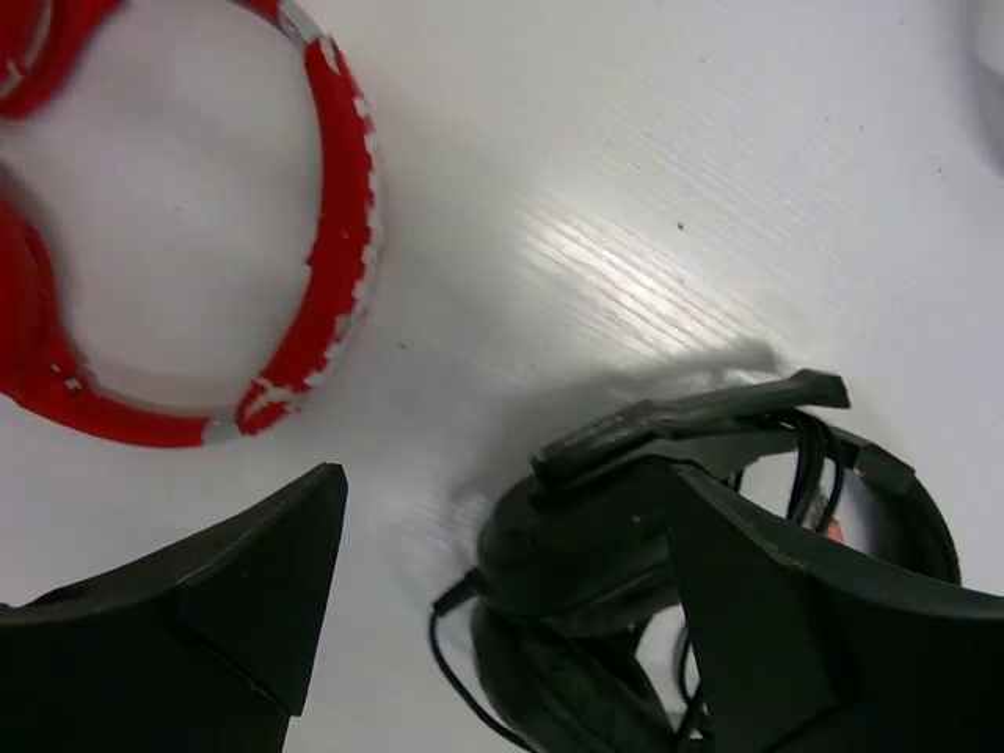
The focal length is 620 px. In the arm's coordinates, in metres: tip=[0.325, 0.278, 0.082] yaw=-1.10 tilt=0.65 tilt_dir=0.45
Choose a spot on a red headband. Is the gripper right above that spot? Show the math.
Red headband: pixel (43, 377)
Where the gripper would land: (499, 387)
Offset right in the image ≈ -0.168 m
Offset up in the image ≈ 0.009 m
Image right, in the arm's axes = (cos(yaw), sin(yaw)) = (cos(-1.10), sin(-1.10)) = (0.454, -0.891)
Image up, in the arm's axes = (-sin(yaw), cos(yaw)) = (0.891, 0.454)
Move = offset right × image right + offset up × image up = -0.168 × (0.454, -0.891) + 0.009 × (0.891, 0.454) = (-0.068, 0.154) m
Target = tip + move = (0.325, 0.278) + (-0.068, 0.154) = (0.257, 0.432) m
Distance to move = √((-0.068)² + 0.154²) = 0.168 m
Lined up (within 0.02 m)? 0.168 ≥ 0.02, so no
